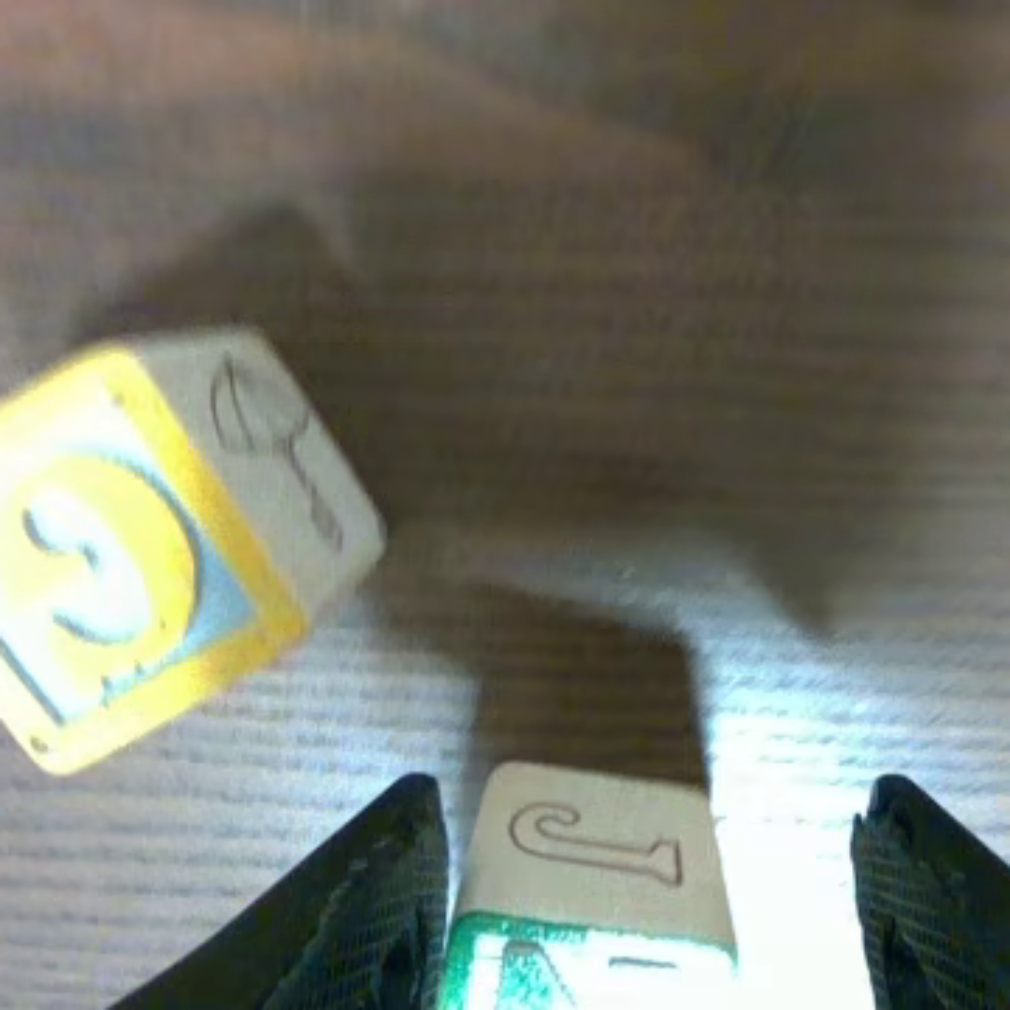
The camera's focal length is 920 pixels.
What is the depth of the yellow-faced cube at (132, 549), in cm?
7.8
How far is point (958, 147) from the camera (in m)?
0.103
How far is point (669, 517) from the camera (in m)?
0.112
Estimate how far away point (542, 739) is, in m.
0.118
